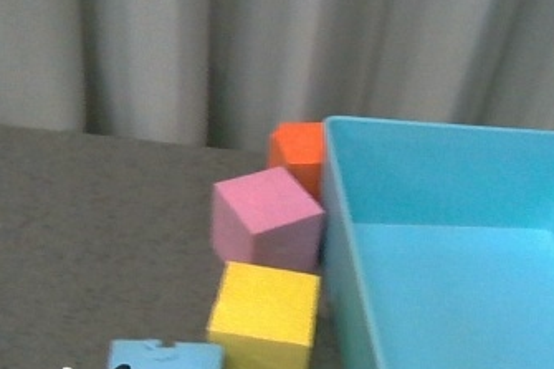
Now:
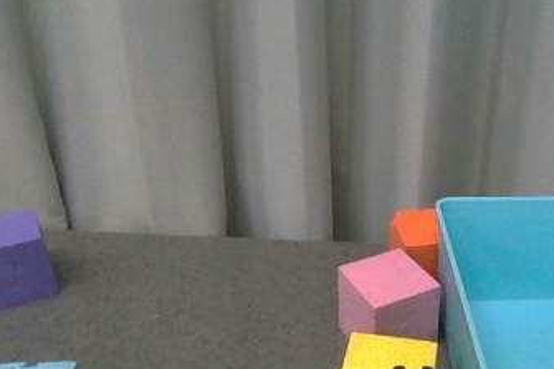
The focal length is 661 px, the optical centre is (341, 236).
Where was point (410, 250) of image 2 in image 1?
[293, 168]
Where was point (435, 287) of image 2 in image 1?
[318, 212]
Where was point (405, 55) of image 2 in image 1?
out of view
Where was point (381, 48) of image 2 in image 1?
out of view
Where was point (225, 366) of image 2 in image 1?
[83, 287]
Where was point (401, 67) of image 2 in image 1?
out of view
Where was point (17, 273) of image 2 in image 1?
out of view
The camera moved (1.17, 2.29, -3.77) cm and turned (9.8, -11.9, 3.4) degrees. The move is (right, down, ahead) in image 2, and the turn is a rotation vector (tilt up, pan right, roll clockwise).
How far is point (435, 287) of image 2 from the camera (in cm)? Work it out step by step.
Match in image 1: (318, 212)
Lens distortion: small
With the camera's turn undone = (318, 212) rotated by (-9.8, 11.9, -3.4) degrees = (459, 324)
Shift in y = 324 - 287 = 37 px
Pixels from centre = 324 - 236 = 88 px
Depth = (focal length * move down - pixels from centre * move ahead) / shift = (661 * 2.29 - 88 * (-3.77)) / 37 = (1513.69 - (-331.76)) / 37 = 1845.45 / 37 = 49.9 cm
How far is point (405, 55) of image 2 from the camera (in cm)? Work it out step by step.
Match in image 1: out of view, so can't triangulate
Estimated depth ≈ 60.3 cm
